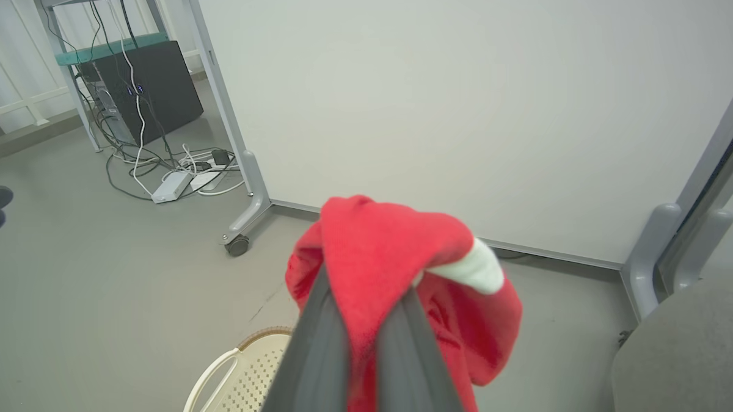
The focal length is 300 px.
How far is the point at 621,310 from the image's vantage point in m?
0.61

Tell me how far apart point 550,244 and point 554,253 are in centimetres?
2.7

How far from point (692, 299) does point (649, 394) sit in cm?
11.6

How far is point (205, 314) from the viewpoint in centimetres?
69.9

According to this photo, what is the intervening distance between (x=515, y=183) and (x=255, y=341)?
558 millimetres

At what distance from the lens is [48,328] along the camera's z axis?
2.276ft

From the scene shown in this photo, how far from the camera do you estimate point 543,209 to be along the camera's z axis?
1.993 ft

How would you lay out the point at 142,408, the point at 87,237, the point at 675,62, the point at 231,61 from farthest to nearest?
the point at 87,237 → the point at 231,61 → the point at 142,408 → the point at 675,62

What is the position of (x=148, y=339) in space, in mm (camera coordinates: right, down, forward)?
(-491, 300, 655)

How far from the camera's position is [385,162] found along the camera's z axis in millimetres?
687

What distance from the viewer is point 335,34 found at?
562mm

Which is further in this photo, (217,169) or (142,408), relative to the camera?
(217,169)

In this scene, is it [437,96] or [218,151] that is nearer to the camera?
[437,96]

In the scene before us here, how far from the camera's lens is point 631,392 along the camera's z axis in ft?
1.14

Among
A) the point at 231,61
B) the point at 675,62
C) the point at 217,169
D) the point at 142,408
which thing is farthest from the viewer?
the point at 217,169

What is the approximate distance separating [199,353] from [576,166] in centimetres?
83.3

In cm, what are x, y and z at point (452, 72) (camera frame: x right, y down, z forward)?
(15.2, -23.7, 52.3)

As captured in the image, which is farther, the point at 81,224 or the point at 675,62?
the point at 81,224

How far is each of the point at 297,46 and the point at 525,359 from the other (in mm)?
760

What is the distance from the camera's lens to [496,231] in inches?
26.92

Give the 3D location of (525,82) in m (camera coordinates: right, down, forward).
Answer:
(0.263, -0.206, 0.489)

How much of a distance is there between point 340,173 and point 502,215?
1.288ft

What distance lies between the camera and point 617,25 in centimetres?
40.2
